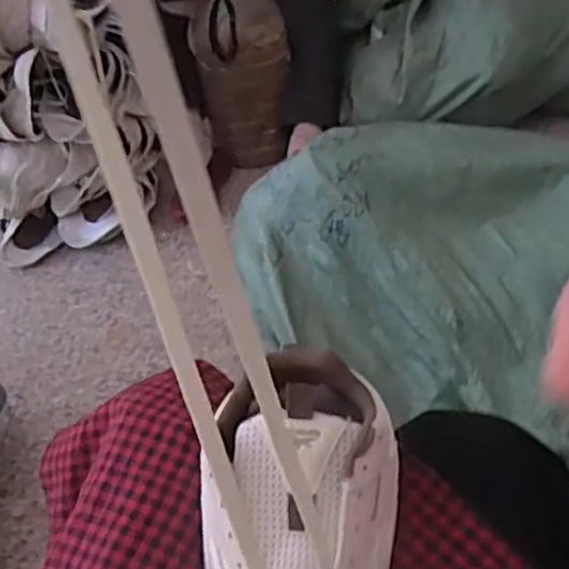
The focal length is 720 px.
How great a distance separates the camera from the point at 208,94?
1.486 metres

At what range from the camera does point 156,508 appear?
1.399 ft

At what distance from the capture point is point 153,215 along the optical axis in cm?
147.7

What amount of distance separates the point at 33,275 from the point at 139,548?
3.381 ft

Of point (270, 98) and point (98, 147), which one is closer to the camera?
point (98, 147)

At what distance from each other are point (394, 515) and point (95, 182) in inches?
42.51

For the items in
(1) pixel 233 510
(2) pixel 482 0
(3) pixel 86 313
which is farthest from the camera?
(2) pixel 482 0

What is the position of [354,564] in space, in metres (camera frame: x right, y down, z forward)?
(0.037, 0.149, 0.376)

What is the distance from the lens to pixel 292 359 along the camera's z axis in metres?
0.437

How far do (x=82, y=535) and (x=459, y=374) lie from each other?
54.9cm

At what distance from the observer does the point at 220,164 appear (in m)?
1.514

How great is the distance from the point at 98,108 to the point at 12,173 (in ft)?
0.699

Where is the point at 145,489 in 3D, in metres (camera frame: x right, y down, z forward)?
(-0.086, 0.126, 0.434)

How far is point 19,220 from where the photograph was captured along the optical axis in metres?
1.365

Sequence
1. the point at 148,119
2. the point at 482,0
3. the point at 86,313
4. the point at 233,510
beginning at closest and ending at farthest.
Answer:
the point at 233,510 → the point at 86,313 → the point at 148,119 → the point at 482,0

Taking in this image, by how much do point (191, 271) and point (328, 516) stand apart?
0.960 meters

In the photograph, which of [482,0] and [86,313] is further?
[482,0]

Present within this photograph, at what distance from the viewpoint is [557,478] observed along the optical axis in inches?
18.69

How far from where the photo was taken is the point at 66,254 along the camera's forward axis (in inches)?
55.10

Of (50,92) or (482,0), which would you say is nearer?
(50,92)

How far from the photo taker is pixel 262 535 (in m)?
0.379

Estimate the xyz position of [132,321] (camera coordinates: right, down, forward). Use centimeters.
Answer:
(-25.9, 6.3, 121.4)

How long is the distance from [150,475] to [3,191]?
103.8 centimetres
